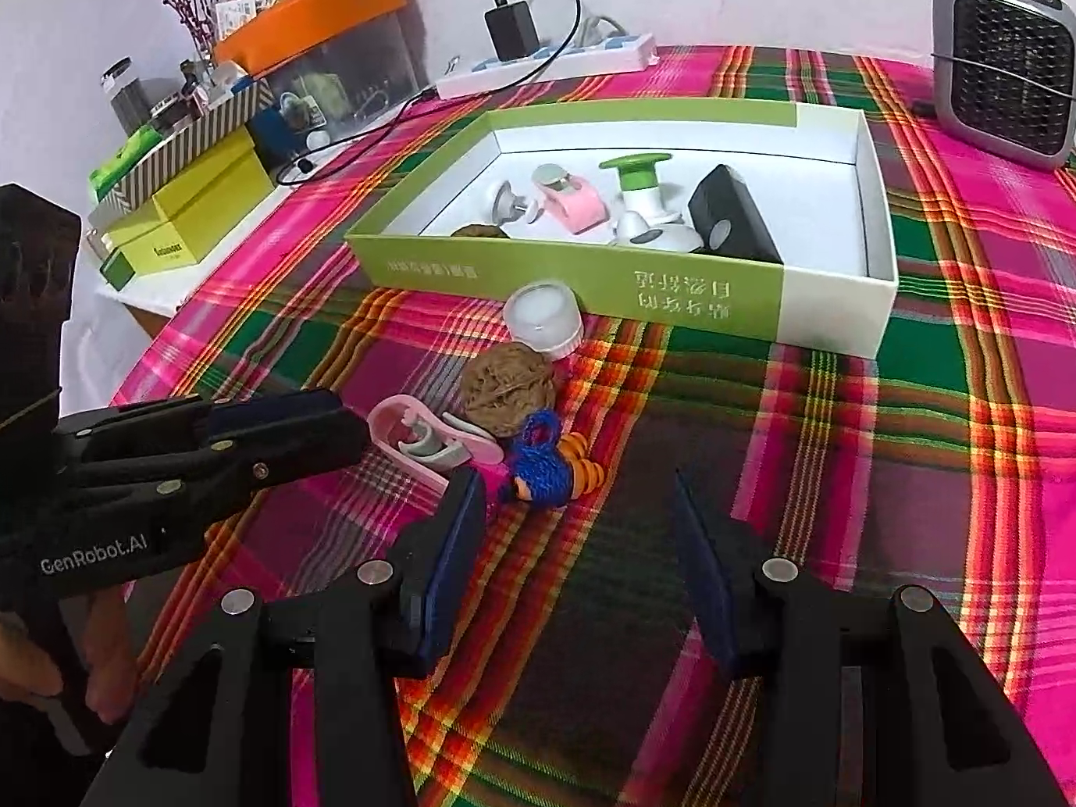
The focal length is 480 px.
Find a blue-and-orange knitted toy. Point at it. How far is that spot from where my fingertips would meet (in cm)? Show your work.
Where the fingertips would meet: pixel (575, 490), depth ≈ 12.9 cm
Blue-and-orange knitted toy: pixel (550, 463), depth ≈ 13.1 cm
Forward = object depth − fingertip depth = 13.1 − 12.9 = 0.2 cm
Right of the fingertips ≈ -0.7 cm
Down from the fingertips ≈ -0.7 cm
Distance = √(forward² + right² + down²) = √(0.2² + (-0.7)² + (-0.7)²) = 1.0 cm
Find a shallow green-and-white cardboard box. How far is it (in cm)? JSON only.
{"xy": [807, 164], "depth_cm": 22.9}
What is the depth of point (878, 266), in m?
0.150
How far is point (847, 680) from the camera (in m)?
0.085
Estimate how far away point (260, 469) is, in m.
0.113
